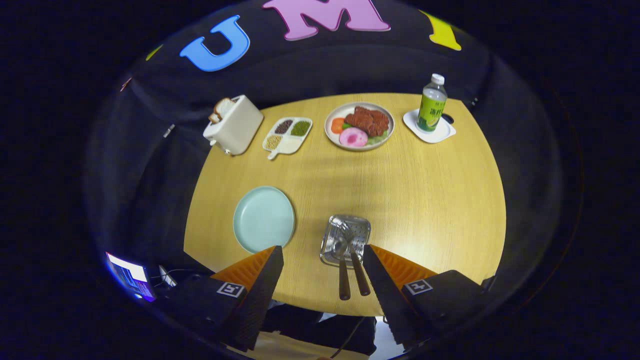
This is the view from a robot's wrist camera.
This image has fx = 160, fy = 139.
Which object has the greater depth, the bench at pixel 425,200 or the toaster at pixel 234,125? The toaster
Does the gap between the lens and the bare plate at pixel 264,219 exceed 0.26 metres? Yes
